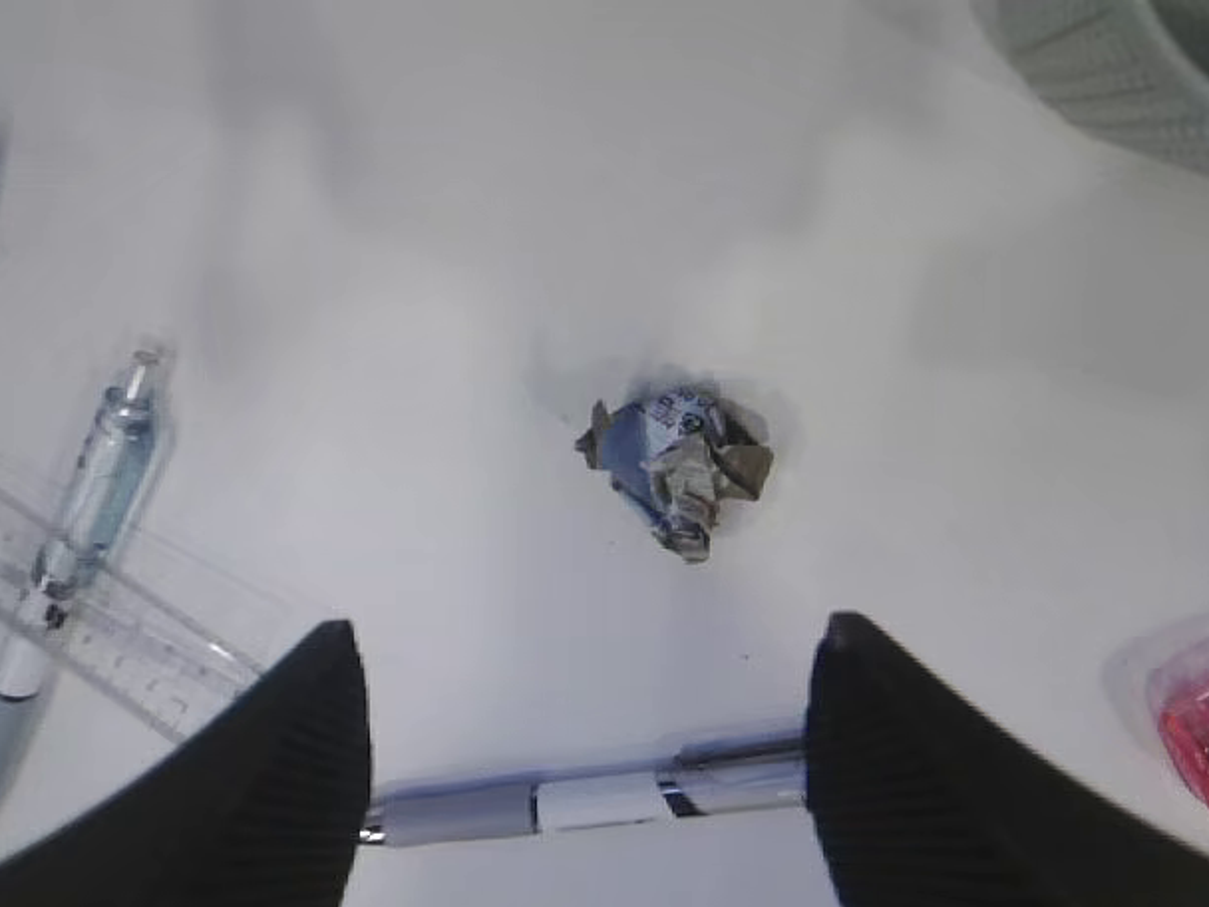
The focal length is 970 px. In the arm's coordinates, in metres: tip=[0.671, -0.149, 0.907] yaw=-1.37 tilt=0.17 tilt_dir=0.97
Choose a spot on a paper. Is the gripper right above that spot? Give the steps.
Paper: pixel (677, 464)
Spot straight below the gripper: (628, 415)
Offset right in the picture ≈ 0.012 m
Offset up in the picture ≈ -0.007 m
Picture right, in the arm's axes = (cos(yaw), sin(yaw)) = (cos(-1.37), sin(-1.37)) = (0.199, -0.980)
Picture up, in the arm's axes = (-sin(yaw), cos(yaw)) = (0.980, 0.199)
Move = offset right × picture right + offset up × picture up = 0.012 × (0.199, -0.980) + (-0.007) × (0.980, 0.199) = (-0.004, -0.013) m
Goal = tip + move = (0.671, -0.149) + (-0.004, -0.013) = (0.667, -0.162) m
Distance to move = √((-0.004)² + (-0.013)²) = 0.014 m
Lined up (within 0.02 m)? 0.014 < 0.02, so yes
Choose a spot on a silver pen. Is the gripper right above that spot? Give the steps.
Silver pen: pixel (569, 806)
Spot straight below the gripper: (628, 415)
Offset right in the picture ≈ -0.012 m
Offset up in the picture ≈ -0.097 m
Picture right, in the arm's axes = (cos(yaw), sin(yaw)) = (cos(-1.37), sin(-1.37)) = (0.199, -0.980)
Picture up, in the arm's axes = (-sin(yaw), cos(yaw)) = (0.980, 0.199)
Move = offset right × picture right + offset up × picture up = -0.012 × (0.199, -0.980) + (-0.097) × (0.980, 0.199) = (-0.097, -0.008) m
Goal = tip + move = (0.671, -0.149) + (-0.097, -0.008) = (0.574, -0.157) m
Distance to move = √((-0.097)² + (-0.008)²) = 0.097 m
Lined up (within 0.02 m)? 0.097 ≥ 0.02, so no
